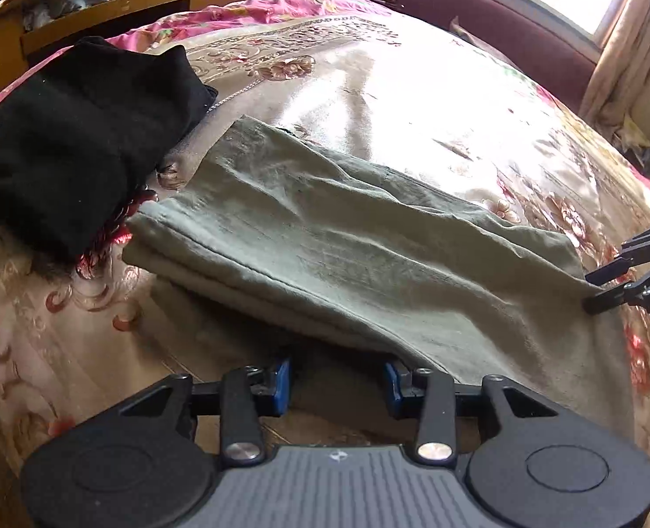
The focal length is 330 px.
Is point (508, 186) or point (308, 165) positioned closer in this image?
point (308, 165)

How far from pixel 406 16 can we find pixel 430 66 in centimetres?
69.4

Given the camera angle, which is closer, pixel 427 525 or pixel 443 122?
pixel 427 525

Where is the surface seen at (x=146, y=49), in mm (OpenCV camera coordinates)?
(-278, -333, 369)

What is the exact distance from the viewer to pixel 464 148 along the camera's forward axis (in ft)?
1.14

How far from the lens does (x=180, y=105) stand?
0.860ft

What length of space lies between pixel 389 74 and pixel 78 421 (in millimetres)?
499

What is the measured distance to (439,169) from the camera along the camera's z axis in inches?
11.99

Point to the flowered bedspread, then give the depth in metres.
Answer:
(380, 83), 0.377 metres

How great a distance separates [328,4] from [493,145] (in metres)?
0.73

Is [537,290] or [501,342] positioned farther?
[537,290]

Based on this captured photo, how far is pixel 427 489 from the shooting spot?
47 millimetres

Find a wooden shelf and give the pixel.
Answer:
(94, 12)

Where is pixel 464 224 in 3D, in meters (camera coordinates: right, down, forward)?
(0.090, -0.026, 0.199)

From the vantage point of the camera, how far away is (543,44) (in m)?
1.34

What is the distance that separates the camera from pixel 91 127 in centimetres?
19.9

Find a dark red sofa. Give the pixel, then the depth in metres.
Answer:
[489, 17], 1.398 metres

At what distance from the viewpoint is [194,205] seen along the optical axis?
168 mm

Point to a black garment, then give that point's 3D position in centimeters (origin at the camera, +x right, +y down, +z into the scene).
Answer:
(84, 137), at (-18.8, -10.1, 19.0)

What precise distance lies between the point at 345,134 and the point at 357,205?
136 mm

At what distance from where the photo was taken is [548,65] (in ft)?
4.55
